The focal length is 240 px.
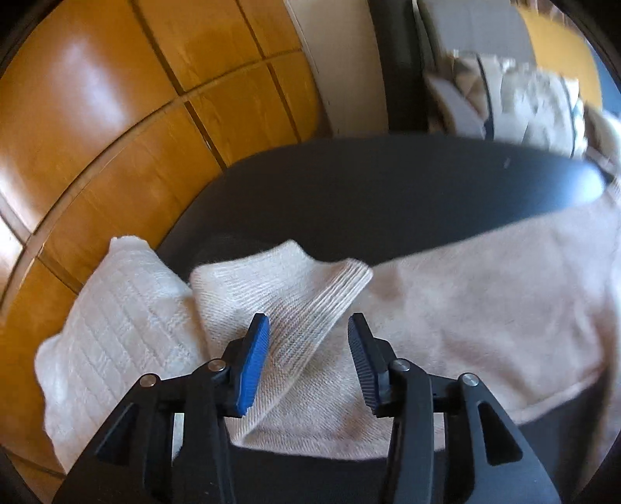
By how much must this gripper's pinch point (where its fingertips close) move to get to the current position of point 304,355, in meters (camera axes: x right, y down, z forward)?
(-0.001, 0.017, -0.008)

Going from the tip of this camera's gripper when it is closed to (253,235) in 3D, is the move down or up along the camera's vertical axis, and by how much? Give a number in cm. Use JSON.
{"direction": "up", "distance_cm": 5.9}

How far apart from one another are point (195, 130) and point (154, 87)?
13.6 centimetres

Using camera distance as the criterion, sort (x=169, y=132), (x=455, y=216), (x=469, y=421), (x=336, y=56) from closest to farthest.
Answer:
(x=469, y=421), (x=455, y=216), (x=169, y=132), (x=336, y=56)

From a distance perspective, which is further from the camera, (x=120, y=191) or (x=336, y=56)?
(x=336, y=56)

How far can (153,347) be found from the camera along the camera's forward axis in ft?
0.400

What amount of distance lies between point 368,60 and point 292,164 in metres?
0.855

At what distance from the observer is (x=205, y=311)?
13.1 cm

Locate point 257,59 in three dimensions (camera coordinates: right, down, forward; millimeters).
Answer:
(-147, -598, 513)

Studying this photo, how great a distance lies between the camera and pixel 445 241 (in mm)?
152

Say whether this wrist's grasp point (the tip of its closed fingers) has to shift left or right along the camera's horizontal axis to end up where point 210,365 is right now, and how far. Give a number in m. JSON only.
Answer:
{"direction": "left", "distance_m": 0.035}

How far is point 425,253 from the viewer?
6.03 inches

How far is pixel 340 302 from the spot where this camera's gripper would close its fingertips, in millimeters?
23

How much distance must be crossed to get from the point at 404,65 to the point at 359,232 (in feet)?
2.550

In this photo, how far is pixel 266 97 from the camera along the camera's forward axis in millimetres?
584

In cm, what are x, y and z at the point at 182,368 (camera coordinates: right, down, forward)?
(-7.3, 6.3, 11.6)

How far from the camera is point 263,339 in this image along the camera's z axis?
108 millimetres

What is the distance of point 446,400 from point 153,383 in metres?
0.104

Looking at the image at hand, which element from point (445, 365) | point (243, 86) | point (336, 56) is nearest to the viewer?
point (445, 365)

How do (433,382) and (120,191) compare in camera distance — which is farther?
(120,191)

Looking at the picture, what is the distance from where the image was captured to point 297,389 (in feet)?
0.407

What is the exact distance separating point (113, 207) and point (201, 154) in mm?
220

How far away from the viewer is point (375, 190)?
0.209 m

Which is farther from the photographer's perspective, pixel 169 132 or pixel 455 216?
pixel 169 132

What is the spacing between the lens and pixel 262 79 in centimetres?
55.5

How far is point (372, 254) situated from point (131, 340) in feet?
0.601

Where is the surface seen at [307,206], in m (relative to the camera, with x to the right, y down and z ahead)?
(0.000, -0.052, 0.229)
